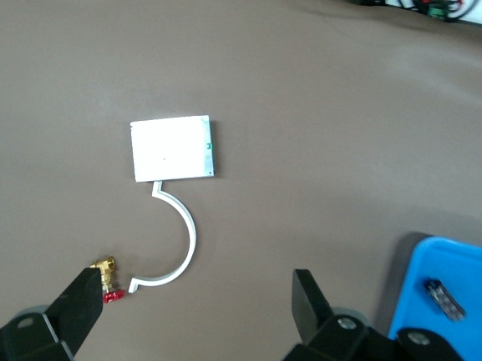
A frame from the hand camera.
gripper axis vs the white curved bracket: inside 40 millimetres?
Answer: no
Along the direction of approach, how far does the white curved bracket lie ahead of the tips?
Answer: Around 376 millimetres to go.
